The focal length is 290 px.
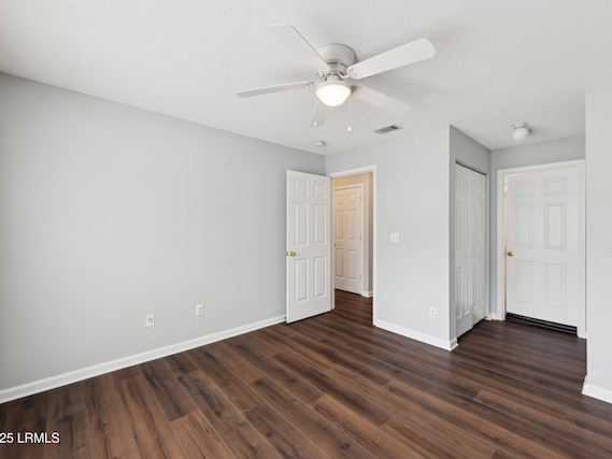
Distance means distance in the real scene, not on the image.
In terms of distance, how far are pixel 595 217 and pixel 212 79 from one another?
2988 mm

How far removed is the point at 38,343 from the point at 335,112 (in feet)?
10.1

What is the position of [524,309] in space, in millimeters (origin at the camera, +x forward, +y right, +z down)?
(3736, 2932, 1066)

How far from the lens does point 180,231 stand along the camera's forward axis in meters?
2.99

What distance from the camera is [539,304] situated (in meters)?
3.61

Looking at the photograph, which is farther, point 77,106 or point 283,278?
point 283,278

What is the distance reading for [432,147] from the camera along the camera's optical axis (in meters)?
3.05

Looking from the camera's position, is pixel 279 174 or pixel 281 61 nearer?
pixel 281 61

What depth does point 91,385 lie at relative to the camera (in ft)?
7.85

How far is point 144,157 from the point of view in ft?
9.08

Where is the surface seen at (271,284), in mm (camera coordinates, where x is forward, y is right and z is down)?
(3744, -434, 707)

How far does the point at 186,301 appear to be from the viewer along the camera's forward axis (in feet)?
9.96

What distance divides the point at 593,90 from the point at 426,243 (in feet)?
5.87

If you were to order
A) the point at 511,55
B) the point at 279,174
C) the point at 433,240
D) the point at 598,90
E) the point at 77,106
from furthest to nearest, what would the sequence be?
the point at 279,174
the point at 433,240
the point at 77,106
the point at 598,90
the point at 511,55

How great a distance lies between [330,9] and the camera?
1412 millimetres

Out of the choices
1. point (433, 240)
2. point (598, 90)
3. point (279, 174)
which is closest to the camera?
point (598, 90)

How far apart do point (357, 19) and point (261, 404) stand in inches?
98.3

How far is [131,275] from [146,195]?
2.48ft

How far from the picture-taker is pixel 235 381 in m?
2.43

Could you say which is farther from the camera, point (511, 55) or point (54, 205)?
point (54, 205)

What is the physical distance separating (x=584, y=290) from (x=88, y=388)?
503cm

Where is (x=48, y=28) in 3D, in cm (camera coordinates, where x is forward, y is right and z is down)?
(166, -142, -111)

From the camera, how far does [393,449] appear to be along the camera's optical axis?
165 cm
